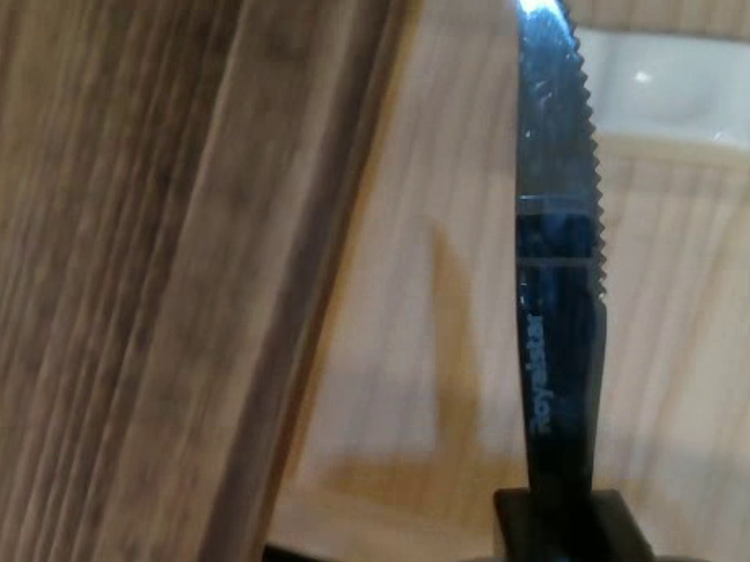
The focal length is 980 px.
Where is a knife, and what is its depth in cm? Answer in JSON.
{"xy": [563, 318], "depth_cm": 17.2}
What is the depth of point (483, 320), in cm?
40.6
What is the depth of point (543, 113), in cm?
16.7
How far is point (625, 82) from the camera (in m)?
0.382
